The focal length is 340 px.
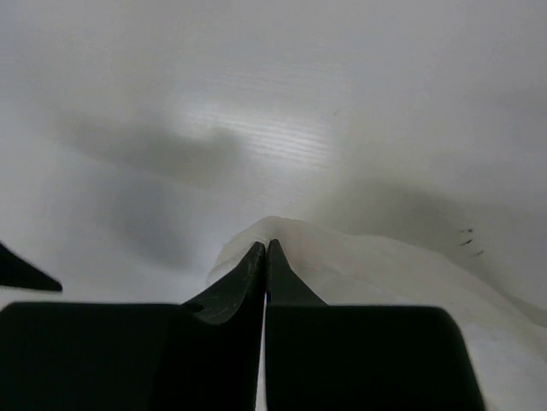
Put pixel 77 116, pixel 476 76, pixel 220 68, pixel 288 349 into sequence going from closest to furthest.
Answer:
pixel 288 349 < pixel 476 76 < pixel 220 68 < pixel 77 116

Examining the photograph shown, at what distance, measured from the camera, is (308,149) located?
32.5cm

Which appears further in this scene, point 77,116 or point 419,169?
point 77,116

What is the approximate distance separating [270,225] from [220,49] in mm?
183

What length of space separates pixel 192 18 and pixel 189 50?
3.0 cm

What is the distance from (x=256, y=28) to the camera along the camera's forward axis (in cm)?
31.9

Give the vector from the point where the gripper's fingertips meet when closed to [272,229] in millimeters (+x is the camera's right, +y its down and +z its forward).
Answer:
(-5, 6, 198)

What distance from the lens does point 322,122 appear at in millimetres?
317

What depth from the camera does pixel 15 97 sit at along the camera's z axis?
0.414 metres

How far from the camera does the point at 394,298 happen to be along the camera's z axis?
1.078 ft

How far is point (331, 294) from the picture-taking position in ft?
1.134

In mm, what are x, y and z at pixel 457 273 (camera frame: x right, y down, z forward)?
(161, 63, 308)

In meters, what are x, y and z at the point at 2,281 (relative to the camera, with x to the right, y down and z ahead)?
(-0.215, 0.059, 0.256)

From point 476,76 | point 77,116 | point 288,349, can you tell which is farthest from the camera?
point 77,116

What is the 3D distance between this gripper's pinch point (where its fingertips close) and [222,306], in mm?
73

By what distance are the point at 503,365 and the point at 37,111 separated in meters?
0.581

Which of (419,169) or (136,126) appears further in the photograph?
(136,126)

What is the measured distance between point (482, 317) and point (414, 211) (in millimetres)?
115

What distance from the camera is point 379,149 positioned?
308 millimetres

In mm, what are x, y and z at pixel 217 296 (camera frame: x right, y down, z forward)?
(-16, 23, 85)

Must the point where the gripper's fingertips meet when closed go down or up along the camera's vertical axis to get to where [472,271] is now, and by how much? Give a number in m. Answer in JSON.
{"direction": "down", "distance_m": 0.041}

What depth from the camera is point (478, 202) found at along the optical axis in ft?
0.963

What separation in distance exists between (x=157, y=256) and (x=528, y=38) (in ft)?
1.358

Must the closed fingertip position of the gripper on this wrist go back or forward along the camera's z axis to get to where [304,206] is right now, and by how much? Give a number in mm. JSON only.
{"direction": "forward", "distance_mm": 186}

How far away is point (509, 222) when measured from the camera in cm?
29.0

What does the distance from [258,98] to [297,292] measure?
274mm

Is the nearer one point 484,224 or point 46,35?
point 484,224
